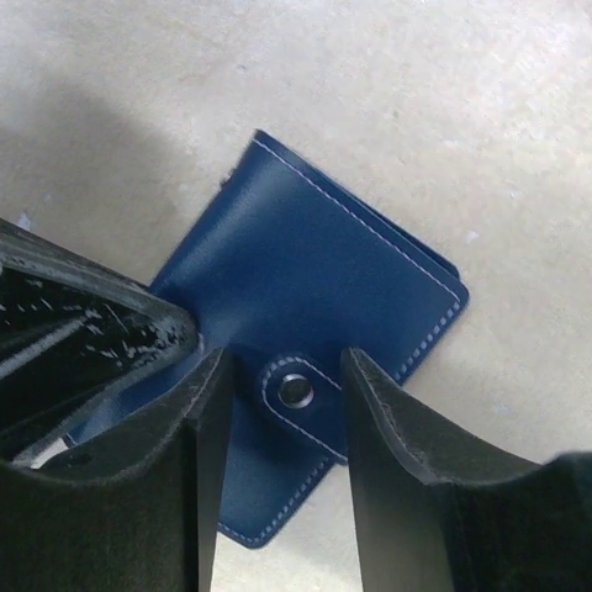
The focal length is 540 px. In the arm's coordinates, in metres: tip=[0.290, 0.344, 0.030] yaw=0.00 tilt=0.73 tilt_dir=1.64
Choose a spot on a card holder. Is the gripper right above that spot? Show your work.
Card holder: pixel (315, 271)
Where the gripper would land: (287, 356)
Offset right in the image: about 0.008 m
Offset up in the image: about 0.024 m
Image right, in the arm's axes = (cos(yaw), sin(yaw)) = (cos(0.00), sin(0.00)) = (1.000, 0.000)
Image up, in the arm's axes = (-sin(yaw), cos(yaw)) = (0.000, 1.000)
Move = offset right * image right + offset up * image up = 0.008 * (1.000, 0.000) + 0.024 * (0.000, 1.000) = (0.008, 0.024) m
Target = tip + move = (0.290, 0.344) + (0.008, 0.024) = (0.298, 0.368) m
Distance to move = sqrt(0.008^2 + 0.024^2) = 0.025 m
Lined up (within 0.02 m)? 0.025 >= 0.02, so no
